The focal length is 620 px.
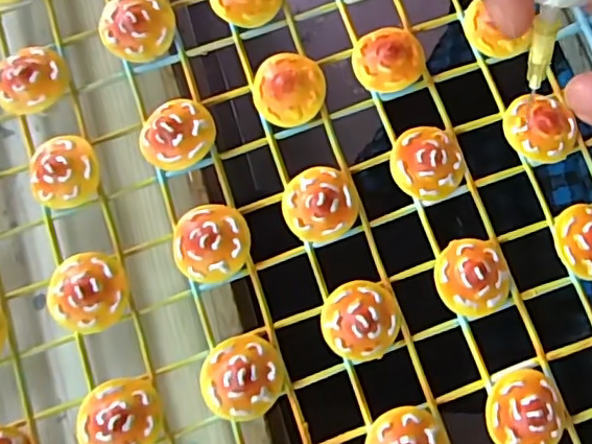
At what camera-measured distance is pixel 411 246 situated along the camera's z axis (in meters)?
0.165

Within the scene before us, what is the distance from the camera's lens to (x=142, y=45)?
0.594 feet

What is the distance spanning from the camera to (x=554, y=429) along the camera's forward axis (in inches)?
5.68

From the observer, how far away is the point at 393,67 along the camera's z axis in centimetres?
16.4

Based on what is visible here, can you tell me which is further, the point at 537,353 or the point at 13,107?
the point at 13,107

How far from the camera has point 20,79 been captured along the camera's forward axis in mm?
181

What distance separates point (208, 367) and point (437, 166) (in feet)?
0.250

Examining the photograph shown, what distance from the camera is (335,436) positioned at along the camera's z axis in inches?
6.31

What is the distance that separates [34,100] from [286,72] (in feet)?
0.226

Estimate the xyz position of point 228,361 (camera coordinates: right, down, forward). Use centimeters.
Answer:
(-1.5, 3.4, 15.9)

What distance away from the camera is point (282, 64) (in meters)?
0.172

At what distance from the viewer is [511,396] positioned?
146mm

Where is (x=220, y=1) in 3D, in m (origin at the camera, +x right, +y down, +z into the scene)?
(-0.020, -0.063, 0.178)

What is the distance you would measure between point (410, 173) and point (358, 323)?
41mm

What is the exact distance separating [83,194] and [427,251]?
0.093m

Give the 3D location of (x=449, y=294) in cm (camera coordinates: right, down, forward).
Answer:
(3.9, 1.8, 15.2)

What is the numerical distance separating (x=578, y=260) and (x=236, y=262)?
0.088m

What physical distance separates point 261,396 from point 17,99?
0.104 metres

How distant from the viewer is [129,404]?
0.533 ft

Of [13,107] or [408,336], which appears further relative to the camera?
[13,107]
